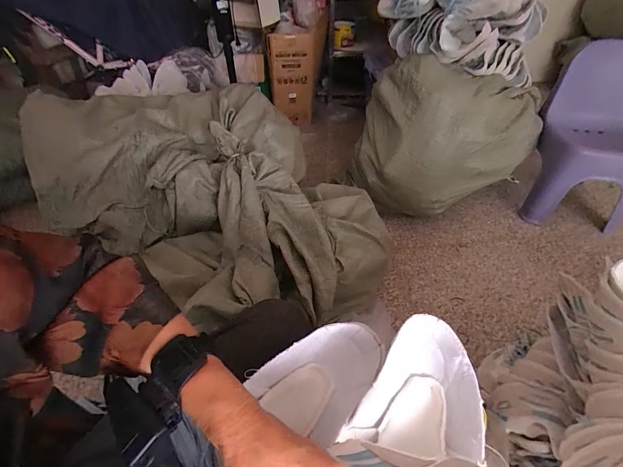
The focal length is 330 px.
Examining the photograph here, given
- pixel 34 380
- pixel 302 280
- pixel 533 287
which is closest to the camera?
pixel 34 380

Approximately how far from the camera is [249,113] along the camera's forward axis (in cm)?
95.2

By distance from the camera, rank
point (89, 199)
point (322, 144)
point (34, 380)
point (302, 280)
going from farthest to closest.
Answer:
1. point (322, 144)
2. point (89, 199)
3. point (302, 280)
4. point (34, 380)

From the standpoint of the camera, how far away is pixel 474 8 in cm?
93.0

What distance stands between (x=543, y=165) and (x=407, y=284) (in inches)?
31.89

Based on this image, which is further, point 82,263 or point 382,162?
point 382,162

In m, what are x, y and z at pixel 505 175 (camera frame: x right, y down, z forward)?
(0.711, -0.214, 1.182)

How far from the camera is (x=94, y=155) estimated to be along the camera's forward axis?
2.906 ft

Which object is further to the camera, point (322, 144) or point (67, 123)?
point (322, 144)

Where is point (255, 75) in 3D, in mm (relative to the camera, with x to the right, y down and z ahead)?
(-279, -795, 1637)

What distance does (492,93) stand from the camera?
0.98 m

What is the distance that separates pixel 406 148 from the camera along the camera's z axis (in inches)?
42.82

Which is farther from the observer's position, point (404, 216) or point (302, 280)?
point (404, 216)

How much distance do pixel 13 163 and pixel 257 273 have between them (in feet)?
3.92

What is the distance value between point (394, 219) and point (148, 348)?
3.587 ft

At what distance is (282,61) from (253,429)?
153.6 centimetres

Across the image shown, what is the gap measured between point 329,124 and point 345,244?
3.015 feet

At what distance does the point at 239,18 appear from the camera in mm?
1477

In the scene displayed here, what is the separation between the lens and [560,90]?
3.789ft

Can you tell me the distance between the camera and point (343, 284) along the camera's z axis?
2.813ft

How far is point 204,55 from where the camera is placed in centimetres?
161.9

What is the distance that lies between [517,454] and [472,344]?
399mm

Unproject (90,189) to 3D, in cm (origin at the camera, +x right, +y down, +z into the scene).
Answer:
(-57.2, -11.6, 85.7)
